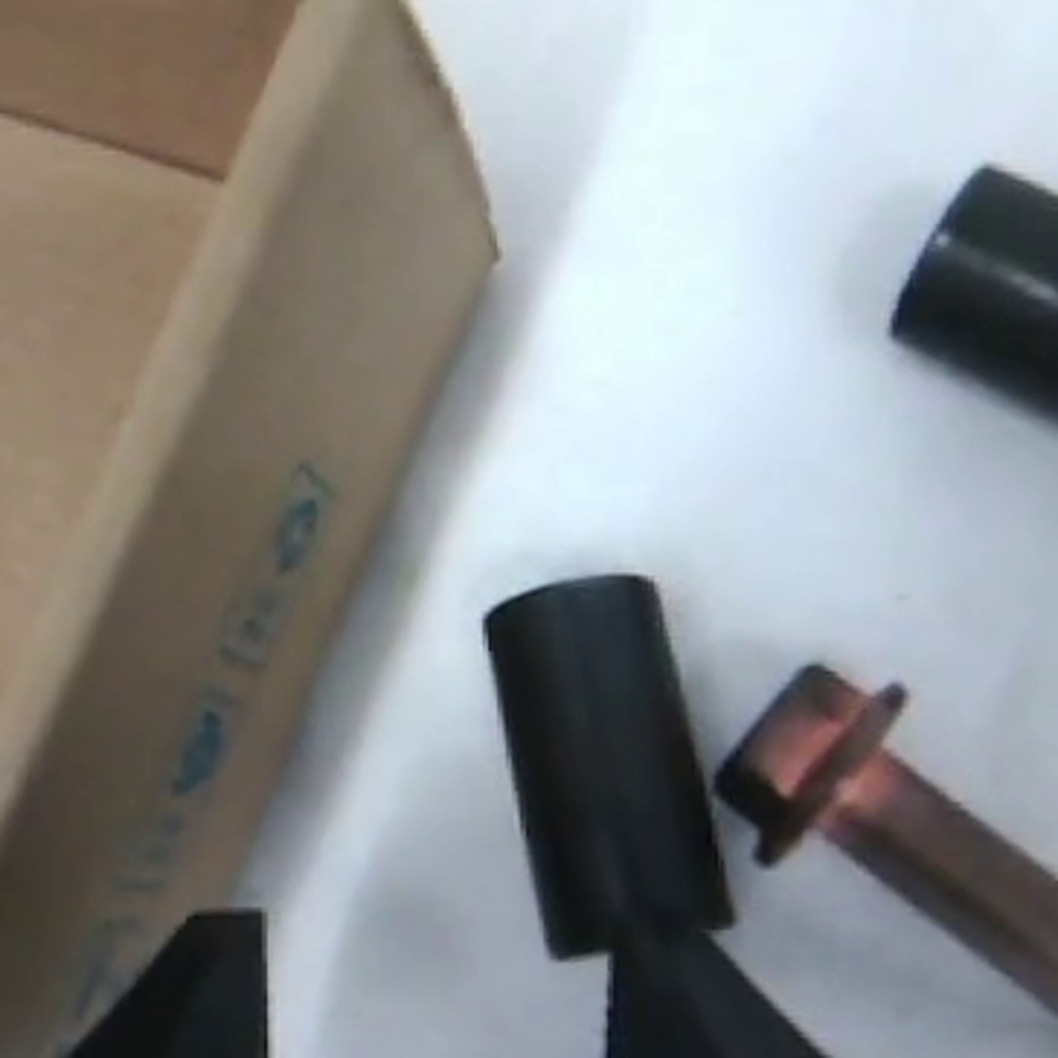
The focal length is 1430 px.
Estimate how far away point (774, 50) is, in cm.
14.5
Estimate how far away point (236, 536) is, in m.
0.114
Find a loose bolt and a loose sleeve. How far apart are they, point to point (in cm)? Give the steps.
Loose bolt: pixel (1030, 931), depth ~ 11.9 cm
Loose sleeve: pixel (600, 762), depth ~ 13.2 cm
Difference across the image ~ 3.6 cm
Depth difference = 13.2 - 11.9 = 1.3 cm
Straight-line distance = sqrt(difference across the image**2 + depth difference**2) = sqrt(3.6**2 + 1.3**2) = 3.8 cm
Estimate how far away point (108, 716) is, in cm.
10.5
